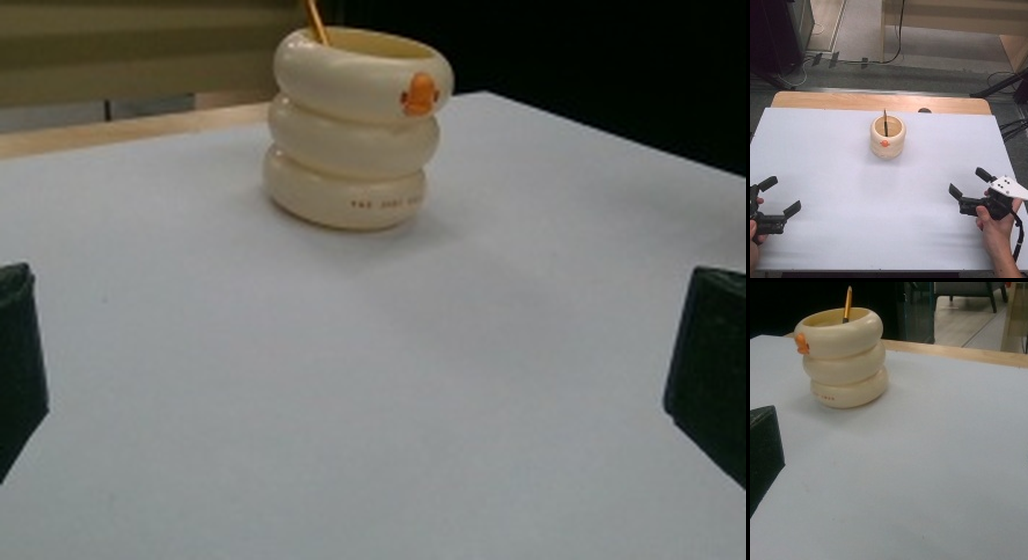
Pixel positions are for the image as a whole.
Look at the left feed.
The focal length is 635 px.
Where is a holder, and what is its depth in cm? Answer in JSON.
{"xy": [356, 129], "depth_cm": 34.3}
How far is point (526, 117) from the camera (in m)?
0.641
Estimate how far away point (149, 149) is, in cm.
45.2
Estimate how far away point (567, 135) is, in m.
0.602
